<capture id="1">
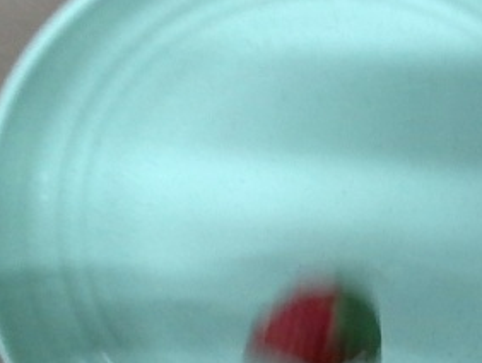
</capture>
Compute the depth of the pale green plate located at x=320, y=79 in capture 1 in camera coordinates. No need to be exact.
Somewhere near 186 millimetres.
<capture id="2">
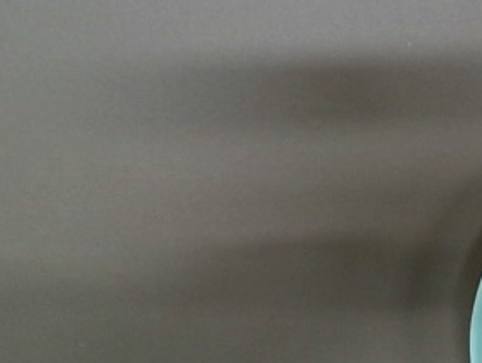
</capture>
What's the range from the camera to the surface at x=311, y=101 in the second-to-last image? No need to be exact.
189 millimetres from the camera.
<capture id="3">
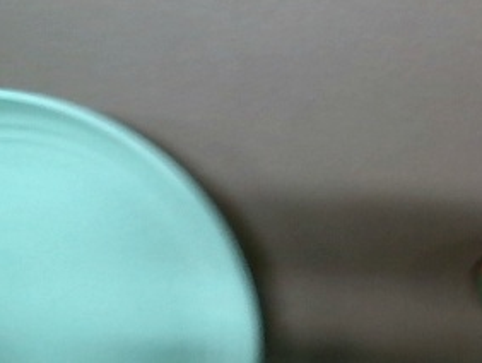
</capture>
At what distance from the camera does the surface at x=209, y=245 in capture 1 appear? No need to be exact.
Approximately 211 millimetres.
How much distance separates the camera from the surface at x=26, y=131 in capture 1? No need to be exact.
Close to 194 millimetres.
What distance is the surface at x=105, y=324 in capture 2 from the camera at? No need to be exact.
The surface at x=105, y=324 in capture 2 sits about 336 millimetres away.
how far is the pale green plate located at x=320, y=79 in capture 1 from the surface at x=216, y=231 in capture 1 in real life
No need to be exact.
They're about 58 millimetres apart.
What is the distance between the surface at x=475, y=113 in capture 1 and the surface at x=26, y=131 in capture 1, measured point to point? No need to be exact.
They're about 124 millimetres apart.
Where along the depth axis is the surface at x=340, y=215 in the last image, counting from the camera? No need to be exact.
It's roughly 264 millimetres from the lens.
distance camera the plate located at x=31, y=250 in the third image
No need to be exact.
Depth: 278 millimetres.
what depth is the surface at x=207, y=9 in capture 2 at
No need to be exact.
The surface at x=207, y=9 in capture 2 sits about 283 millimetres away.
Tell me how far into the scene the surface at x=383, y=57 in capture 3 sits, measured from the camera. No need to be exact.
253 millimetres, roughly.
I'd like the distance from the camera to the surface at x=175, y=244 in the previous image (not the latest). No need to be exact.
The camera is 318 millimetres from the surface at x=175, y=244 in the previous image (not the latest).
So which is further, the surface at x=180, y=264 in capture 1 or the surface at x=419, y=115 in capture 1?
The surface at x=180, y=264 in capture 1 is farther.
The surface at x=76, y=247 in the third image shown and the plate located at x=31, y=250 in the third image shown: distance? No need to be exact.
Approximately 17 millimetres.
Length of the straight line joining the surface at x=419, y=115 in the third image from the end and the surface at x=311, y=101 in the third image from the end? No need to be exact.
I'd say 31 millimetres.
